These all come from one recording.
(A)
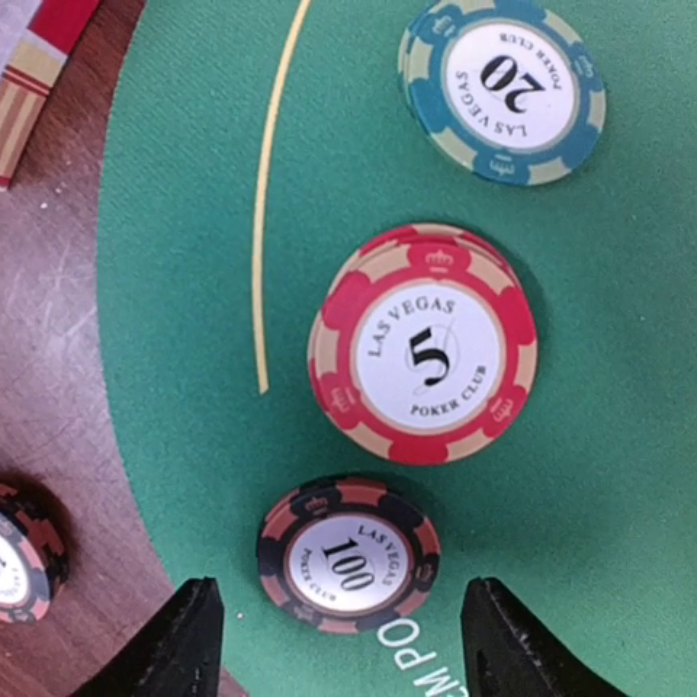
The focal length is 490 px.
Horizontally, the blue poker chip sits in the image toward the right.
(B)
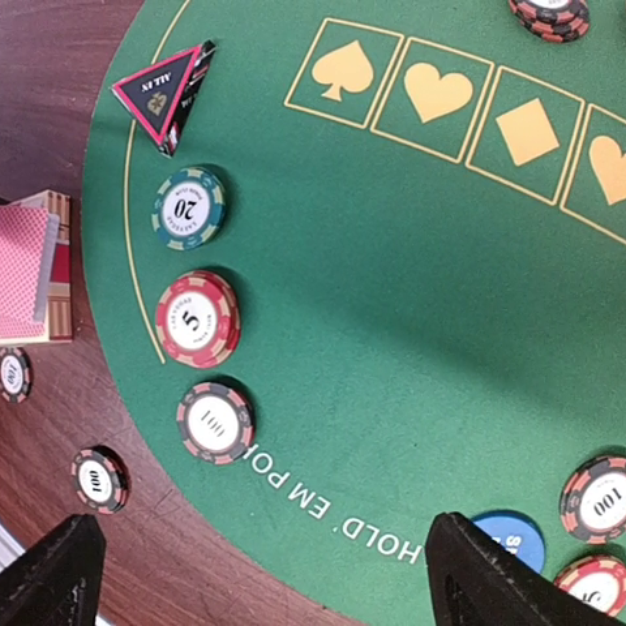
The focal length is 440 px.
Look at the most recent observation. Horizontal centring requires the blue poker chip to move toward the right.
